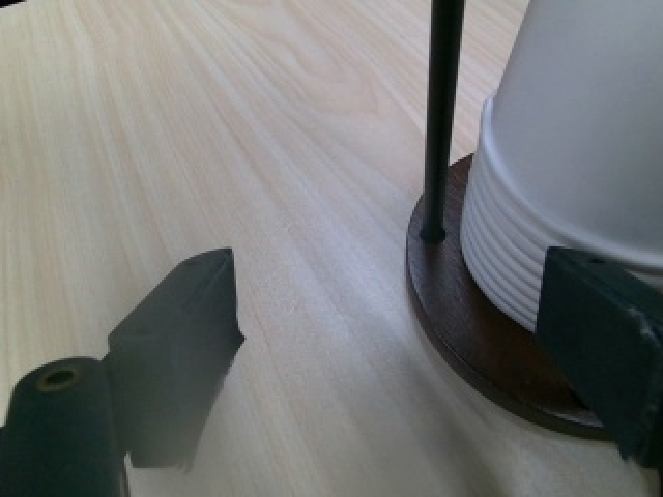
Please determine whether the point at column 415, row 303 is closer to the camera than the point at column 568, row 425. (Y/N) N
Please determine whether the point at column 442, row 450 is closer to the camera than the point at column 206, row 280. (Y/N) N
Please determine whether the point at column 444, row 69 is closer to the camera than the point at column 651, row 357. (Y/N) N
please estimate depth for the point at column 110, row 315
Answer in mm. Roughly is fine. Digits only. 158
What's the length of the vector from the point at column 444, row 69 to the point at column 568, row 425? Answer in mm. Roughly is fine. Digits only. 96
